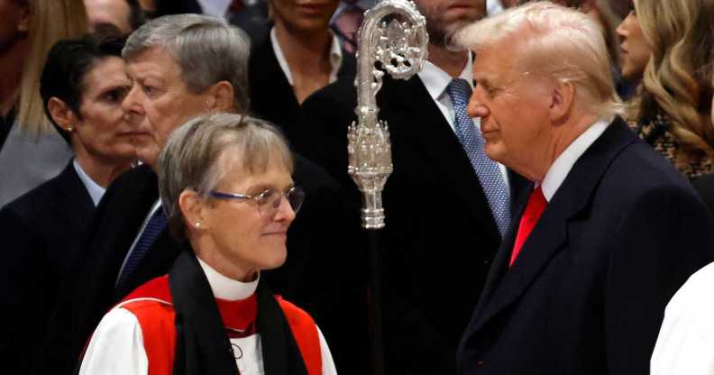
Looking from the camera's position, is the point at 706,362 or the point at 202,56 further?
the point at 202,56

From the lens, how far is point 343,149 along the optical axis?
34.8 feet

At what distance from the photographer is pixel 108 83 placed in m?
11.4

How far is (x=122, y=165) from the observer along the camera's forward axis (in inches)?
448

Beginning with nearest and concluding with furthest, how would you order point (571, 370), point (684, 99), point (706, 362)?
point (706, 362) → point (571, 370) → point (684, 99)

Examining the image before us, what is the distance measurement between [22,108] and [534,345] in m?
4.23

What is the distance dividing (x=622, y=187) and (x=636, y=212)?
0.19m

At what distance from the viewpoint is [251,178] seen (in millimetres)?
8297

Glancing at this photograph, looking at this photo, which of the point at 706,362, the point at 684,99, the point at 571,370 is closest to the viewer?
the point at 706,362

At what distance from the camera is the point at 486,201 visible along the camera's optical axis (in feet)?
34.1

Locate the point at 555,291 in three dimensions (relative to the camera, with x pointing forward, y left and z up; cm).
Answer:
(826, -53, -28)

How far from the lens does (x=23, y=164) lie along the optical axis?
39.1ft

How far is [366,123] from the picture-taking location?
8.98m

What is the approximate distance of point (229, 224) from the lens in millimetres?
8273

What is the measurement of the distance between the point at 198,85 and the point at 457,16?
1.21 meters

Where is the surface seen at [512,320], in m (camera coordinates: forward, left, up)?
(8.46, -0.42, -0.36)

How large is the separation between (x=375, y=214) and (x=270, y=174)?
2.03 ft

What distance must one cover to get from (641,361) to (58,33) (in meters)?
4.82

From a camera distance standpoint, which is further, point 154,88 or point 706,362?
point 154,88

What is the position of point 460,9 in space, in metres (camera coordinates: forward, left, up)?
(10.95, -0.36, 0.62)

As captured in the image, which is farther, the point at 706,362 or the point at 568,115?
the point at 568,115

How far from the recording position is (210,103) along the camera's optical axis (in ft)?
33.4

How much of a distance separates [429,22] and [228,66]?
1013mm
